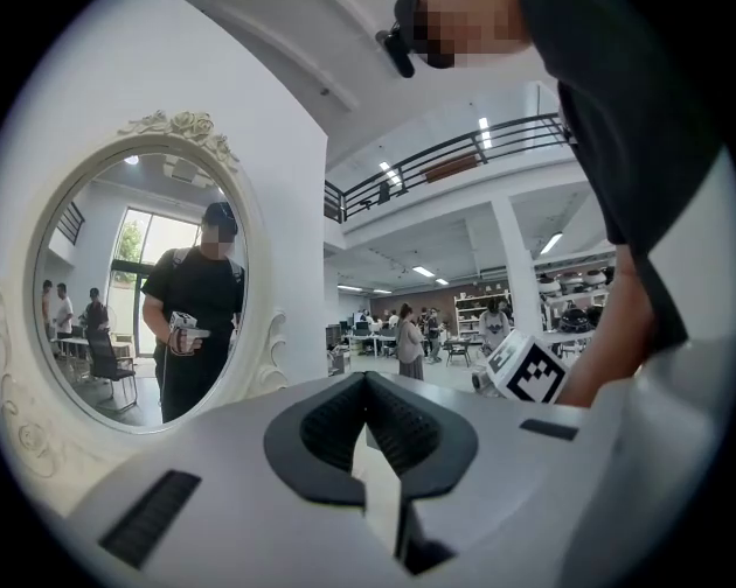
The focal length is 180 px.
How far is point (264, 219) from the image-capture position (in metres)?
0.370

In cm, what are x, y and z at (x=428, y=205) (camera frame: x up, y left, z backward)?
(114.9, -78.4, -208.5)

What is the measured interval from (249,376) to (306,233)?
0.417 metres

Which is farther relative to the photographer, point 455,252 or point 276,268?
point 455,252

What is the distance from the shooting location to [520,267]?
1429 millimetres

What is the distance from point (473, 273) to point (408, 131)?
3.816 meters

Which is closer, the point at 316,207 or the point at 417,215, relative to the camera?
the point at 316,207

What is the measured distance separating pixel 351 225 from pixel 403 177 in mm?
1157

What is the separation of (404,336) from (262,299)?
2.369m

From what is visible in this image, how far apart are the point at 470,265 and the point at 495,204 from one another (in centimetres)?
273.4

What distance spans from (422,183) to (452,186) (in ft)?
2.028

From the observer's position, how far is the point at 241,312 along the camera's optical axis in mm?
323

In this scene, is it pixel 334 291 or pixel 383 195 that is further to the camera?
pixel 334 291

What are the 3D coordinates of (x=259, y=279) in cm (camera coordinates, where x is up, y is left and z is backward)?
(3.1, 23.2, -34.3)

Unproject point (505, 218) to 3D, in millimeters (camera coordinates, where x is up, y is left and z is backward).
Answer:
(797, -1455, -1505)

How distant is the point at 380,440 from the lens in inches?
3.48

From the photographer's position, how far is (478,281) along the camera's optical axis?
4.412 metres

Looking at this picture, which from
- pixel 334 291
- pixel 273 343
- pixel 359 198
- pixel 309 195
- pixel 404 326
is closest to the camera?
pixel 273 343

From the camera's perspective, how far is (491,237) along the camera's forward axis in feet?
8.722

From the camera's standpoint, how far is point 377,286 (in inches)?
182.34

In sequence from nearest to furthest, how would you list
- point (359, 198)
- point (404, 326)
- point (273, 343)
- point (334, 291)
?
point (273, 343) → point (404, 326) → point (359, 198) → point (334, 291)

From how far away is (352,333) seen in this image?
479.6cm

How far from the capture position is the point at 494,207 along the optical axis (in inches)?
62.04
